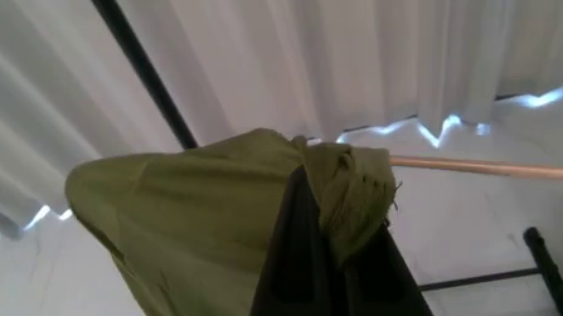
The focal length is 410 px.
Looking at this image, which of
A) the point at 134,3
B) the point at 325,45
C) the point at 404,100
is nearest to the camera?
the point at 134,3

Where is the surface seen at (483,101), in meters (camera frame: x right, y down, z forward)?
(0.699, -0.194, 1.405)

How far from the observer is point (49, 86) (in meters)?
1.30

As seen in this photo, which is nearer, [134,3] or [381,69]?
[134,3]

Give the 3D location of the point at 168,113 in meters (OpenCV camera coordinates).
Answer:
(-0.147, -0.057, 0.541)

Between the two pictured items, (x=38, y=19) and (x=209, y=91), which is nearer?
(x=38, y=19)

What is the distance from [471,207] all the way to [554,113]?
0.51m

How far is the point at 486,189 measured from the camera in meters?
1.33

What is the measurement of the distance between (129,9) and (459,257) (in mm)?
1173

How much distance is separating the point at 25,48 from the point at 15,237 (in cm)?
87.0

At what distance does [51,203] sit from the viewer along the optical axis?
1.66 m

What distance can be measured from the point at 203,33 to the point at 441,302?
3.440ft

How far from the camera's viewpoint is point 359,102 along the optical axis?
4.910 feet

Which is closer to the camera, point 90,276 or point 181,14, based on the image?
point 181,14

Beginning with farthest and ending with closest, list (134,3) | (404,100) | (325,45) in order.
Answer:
(404,100)
(325,45)
(134,3)

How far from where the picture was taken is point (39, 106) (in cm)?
132.9

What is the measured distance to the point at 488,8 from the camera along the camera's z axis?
1.17 m

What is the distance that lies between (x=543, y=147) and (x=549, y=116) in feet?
0.50

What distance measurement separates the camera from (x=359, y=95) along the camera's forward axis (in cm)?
146.4

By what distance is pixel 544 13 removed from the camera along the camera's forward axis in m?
1.25

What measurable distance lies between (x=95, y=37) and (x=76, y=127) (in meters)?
0.36

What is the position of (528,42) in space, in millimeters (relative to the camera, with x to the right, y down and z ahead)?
(802, -374, 1325)

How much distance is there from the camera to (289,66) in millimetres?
1340
